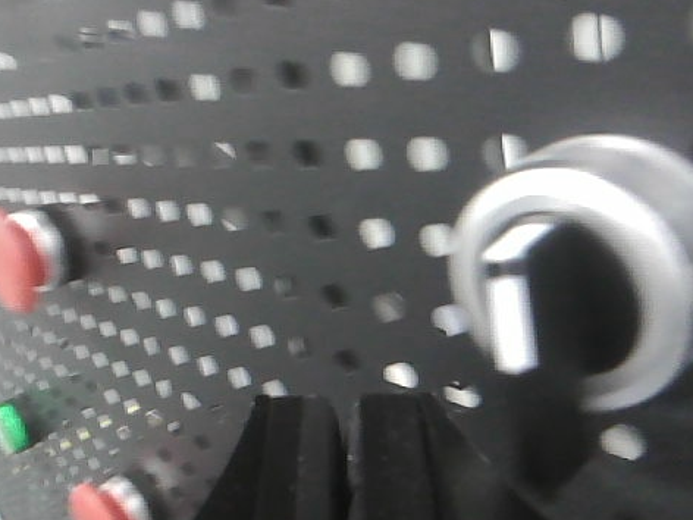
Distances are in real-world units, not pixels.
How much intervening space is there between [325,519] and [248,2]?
0.119m

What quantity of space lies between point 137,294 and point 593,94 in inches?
6.66

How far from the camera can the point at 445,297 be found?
149 millimetres

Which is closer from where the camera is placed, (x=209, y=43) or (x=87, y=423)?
(x=209, y=43)

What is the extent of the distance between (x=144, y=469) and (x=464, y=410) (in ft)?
0.562

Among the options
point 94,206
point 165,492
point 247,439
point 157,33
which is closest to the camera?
point 247,439

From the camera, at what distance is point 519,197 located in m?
0.115

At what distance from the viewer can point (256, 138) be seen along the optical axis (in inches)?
6.83

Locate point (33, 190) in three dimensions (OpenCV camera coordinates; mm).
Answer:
(-119, -27, 277)

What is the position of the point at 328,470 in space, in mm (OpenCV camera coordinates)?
(-2, 25, 88)

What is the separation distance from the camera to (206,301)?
21.4 centimetres

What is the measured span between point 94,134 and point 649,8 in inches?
6.73

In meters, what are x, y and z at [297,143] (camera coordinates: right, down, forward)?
(-0.011, -0.026, 0.164)

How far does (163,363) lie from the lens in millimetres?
244

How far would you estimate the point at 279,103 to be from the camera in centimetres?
16.3

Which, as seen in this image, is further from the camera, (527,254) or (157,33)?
(157,33)

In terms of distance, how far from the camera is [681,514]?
0.133 m

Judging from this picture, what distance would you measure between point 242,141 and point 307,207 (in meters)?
0.025

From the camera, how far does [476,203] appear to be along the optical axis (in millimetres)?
121

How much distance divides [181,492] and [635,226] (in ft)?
0.708

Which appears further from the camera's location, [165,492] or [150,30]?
[165,492]

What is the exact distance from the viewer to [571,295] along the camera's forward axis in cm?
10.3

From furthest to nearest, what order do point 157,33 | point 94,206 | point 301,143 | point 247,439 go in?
point 94,206
point 157,33
point 301,143
point 247,439
